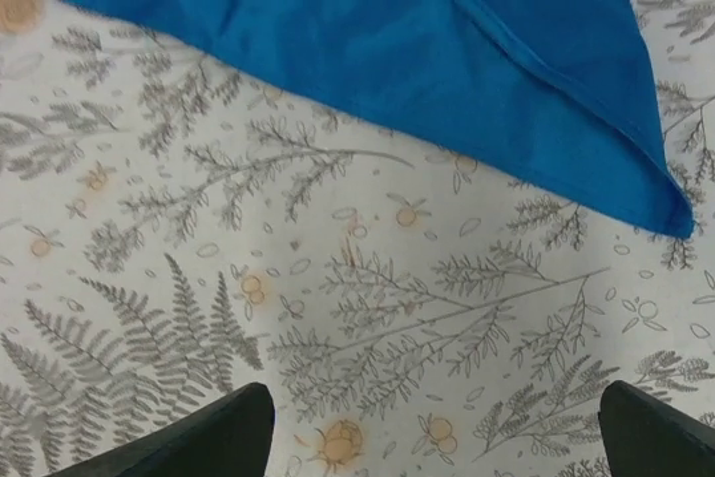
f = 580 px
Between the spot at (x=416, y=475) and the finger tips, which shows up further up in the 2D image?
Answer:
the finger tips
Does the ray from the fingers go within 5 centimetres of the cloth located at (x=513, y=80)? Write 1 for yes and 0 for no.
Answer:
1
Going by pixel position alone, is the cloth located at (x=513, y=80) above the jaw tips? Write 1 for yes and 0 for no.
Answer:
1
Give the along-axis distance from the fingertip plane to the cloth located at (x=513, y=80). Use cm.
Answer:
~17.4 centimetres
